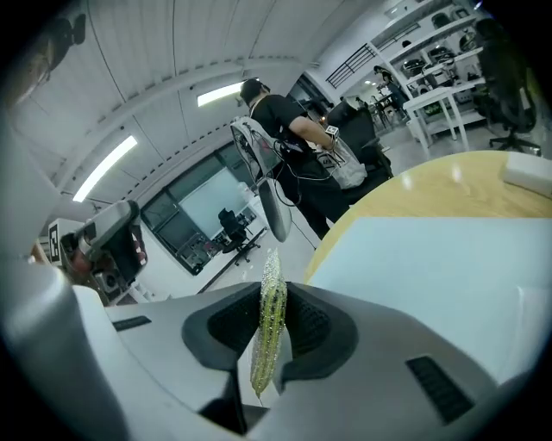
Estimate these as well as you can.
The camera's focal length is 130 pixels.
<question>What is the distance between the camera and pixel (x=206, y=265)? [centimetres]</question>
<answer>About 306.1 centimetres.</answer>
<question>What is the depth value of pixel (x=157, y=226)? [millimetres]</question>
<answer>Close to 2734 millimetres.</answer>
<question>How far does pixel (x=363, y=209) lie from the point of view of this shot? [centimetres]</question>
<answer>30.4 centimetres.</answer>
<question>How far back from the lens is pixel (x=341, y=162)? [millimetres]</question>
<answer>Its depth is about 828 millimetres.</answer>
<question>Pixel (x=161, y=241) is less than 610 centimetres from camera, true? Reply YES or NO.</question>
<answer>YES</answer>
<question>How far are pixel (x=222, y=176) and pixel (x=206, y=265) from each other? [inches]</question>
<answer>Around 101.3 inches.</answer>
